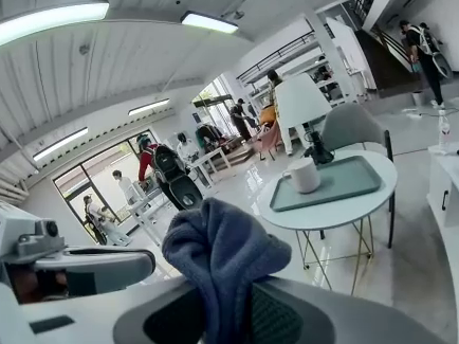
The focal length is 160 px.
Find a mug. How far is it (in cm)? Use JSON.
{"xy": [305, 176], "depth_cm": 45.3}
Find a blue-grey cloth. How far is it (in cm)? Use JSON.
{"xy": [217, 246], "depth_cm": 9.4}
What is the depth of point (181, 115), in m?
4.860
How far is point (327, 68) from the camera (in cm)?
236.0
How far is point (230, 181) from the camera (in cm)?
339.0
